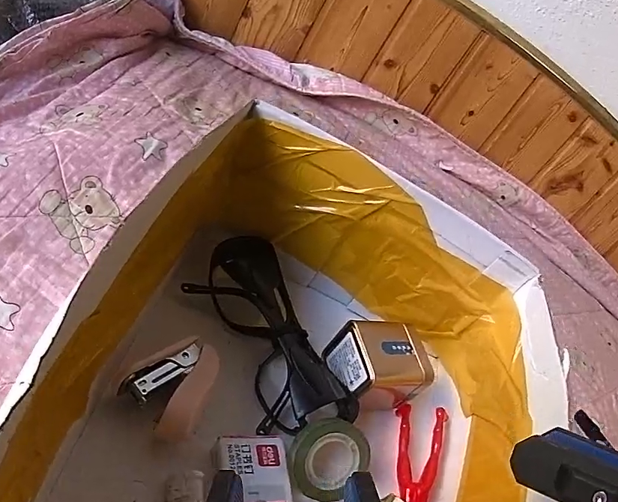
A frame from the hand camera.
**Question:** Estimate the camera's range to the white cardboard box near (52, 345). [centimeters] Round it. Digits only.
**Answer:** 12

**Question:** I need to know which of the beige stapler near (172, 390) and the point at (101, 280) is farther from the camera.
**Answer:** beige stapler near (172, 390)

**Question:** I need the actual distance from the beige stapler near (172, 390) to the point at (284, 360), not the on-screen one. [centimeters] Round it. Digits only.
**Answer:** 8

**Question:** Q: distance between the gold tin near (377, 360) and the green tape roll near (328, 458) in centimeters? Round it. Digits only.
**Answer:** 6

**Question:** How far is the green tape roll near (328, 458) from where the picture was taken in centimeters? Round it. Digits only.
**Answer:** 23

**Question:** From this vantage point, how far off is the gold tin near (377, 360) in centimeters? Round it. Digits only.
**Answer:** 26

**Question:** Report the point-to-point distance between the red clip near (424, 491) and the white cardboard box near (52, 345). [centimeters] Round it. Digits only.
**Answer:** 23

